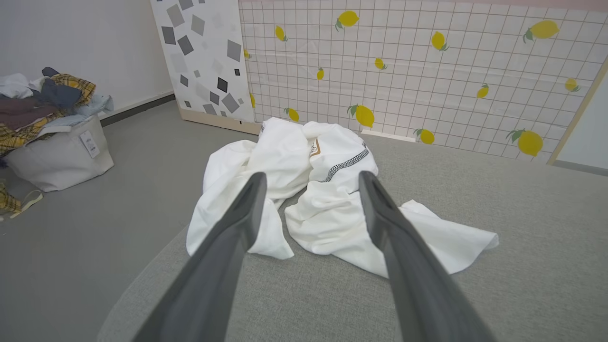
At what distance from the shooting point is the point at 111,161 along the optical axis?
1086mm

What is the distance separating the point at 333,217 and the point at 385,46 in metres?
0.79

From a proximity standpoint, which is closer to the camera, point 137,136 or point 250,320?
point 250,320

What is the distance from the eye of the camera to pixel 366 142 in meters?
0.48

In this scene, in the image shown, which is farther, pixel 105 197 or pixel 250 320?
pixel 105 197

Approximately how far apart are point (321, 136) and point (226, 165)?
0.429ft

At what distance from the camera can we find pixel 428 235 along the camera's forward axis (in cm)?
24.7

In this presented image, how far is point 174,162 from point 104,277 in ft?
1.94

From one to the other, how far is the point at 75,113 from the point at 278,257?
117.7cm

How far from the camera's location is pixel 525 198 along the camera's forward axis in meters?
0.31

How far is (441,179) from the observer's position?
0.35m

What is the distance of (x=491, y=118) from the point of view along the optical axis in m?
0.81

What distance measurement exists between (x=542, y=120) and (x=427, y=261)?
1.04m

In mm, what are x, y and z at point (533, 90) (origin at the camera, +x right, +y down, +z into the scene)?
(749, -234, 718)

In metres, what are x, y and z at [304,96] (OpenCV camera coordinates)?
(0.005, -0.301, 1.056)

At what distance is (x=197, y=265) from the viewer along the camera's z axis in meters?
0.06

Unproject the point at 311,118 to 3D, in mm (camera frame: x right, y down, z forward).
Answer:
(39, -204, 1092)

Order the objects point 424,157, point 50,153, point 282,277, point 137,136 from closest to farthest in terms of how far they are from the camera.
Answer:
point 282,277 < point 424,157 < point 50,153 < point 137,136

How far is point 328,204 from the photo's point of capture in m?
0.26

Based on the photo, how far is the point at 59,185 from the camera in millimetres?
959

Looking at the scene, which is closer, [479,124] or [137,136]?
[479,124]

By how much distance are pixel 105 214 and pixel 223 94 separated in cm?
75.3

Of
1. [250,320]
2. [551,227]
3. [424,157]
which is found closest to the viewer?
[250,320]
